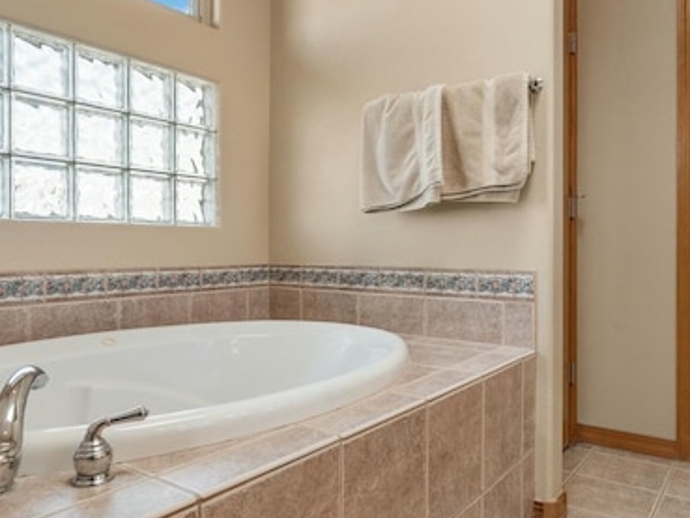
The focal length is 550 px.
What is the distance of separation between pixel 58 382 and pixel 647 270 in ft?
7.54

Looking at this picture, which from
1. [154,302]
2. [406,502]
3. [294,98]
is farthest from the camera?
[294,98]

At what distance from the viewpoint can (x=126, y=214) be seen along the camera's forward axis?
6.56ft

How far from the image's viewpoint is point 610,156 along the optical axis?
2478 millimetres

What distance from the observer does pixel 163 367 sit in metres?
1.74

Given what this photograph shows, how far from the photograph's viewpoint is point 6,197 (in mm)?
1676

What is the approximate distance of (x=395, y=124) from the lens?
2.02 metres

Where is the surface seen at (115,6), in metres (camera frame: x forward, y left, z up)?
(1.89, 0.80, 0.88)

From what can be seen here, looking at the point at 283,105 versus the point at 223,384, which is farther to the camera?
the point at 283,105

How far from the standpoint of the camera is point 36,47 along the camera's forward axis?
173 centimetres

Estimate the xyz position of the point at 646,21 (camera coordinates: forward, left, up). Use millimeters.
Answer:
(2412, -1327, 1047)

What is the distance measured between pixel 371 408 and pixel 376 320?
1041 mm

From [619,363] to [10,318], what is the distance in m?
2.37

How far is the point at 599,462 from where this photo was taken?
7.48 feet

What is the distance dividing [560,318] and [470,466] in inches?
27.0

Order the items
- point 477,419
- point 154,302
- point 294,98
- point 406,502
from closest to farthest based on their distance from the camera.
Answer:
point 406,502, point 477,419, point 154,302, point 294,98

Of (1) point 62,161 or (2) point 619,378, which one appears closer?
(1) point 62,161

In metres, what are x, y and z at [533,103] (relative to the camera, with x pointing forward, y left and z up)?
(1.78, -0.61, 0.50)

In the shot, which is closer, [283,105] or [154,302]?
[154,302]

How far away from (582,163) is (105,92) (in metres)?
2.04

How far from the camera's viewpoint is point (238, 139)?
237cm

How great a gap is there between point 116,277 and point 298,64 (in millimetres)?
1197

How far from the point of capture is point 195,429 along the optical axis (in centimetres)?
89
